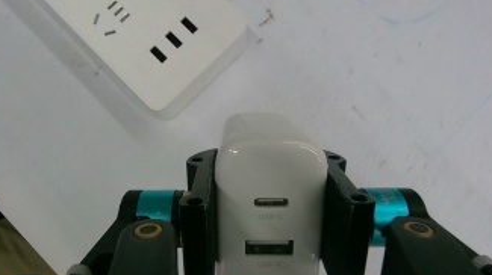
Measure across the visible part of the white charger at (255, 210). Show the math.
Physical span ≈ 2.7 cm
Edge pixels: (218, 210), (321, 210)
Span in the image = 321 - 218 = 103 px
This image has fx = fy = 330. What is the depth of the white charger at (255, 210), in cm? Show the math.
Depth = focal length × physical span / span in the image = 330 × 2.7 / 103 = 8.7 cm
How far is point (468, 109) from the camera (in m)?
0.235
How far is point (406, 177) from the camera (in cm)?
23.2
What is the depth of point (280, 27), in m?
0.244
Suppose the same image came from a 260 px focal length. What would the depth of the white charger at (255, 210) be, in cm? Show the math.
Depth = focal length × physical span / span in the image = 260 × 2.7 / 103 = 6.8 cm
